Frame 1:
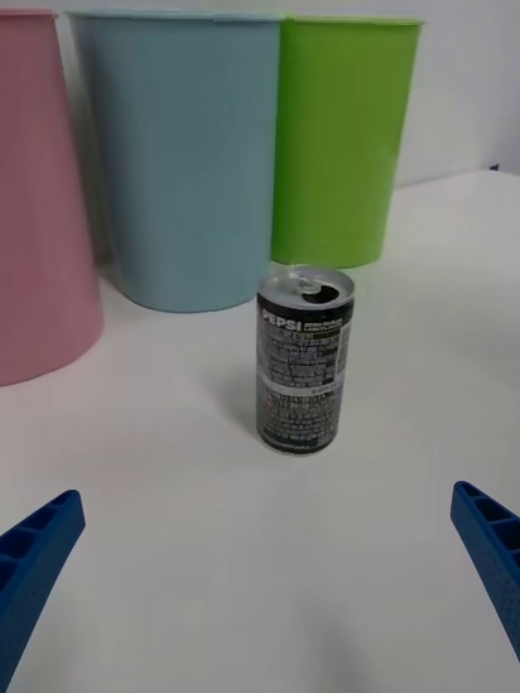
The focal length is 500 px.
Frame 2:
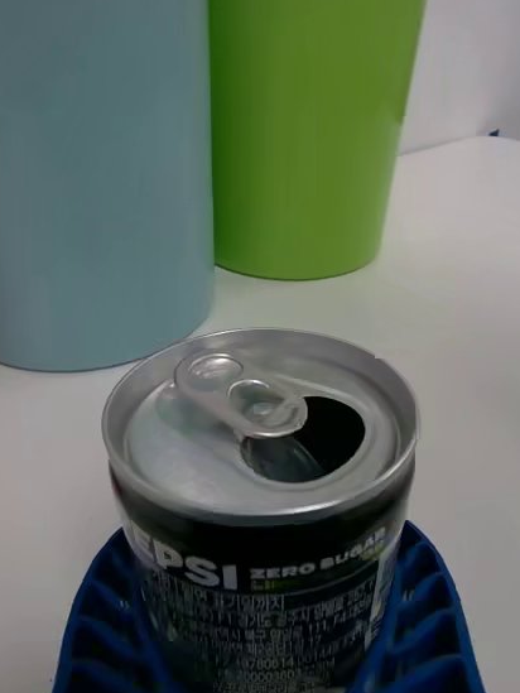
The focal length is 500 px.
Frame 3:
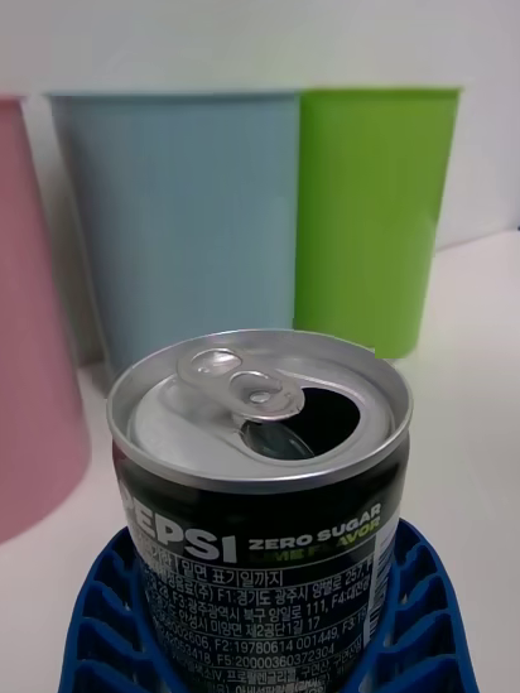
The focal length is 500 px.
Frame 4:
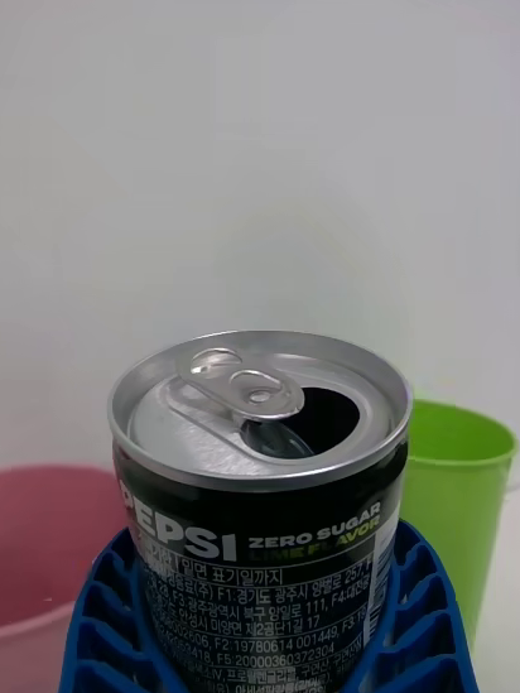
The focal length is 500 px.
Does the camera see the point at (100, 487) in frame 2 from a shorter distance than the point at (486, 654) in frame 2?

No

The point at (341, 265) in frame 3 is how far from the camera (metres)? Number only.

0.402

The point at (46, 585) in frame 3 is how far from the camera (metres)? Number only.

0.254

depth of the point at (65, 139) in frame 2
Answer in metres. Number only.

0.198

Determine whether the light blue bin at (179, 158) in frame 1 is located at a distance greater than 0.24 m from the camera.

Yes

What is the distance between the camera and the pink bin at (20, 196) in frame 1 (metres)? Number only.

0.307

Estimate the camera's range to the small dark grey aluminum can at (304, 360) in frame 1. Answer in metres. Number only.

0.262

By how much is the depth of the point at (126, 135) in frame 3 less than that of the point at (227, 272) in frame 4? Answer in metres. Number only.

0.155

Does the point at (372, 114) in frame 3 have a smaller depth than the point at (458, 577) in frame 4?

Yes

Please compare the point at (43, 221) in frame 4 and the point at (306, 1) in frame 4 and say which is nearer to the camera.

point at (43, 221) in frame 4

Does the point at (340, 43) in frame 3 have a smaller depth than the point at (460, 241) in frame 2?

No

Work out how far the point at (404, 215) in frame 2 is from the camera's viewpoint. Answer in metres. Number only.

0.455

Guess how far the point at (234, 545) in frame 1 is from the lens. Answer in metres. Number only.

0.243

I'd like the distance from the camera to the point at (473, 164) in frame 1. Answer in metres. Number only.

0.878

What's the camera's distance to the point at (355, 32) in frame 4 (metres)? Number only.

0.444

